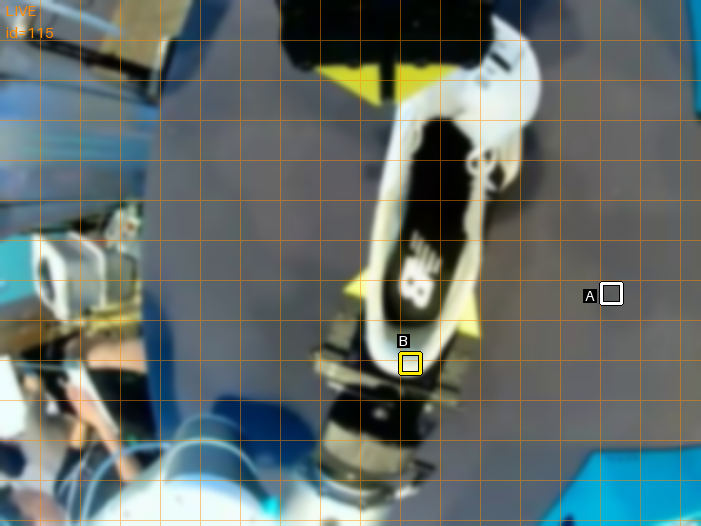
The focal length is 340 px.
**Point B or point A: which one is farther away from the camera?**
point A

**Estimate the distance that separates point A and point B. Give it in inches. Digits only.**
8.6

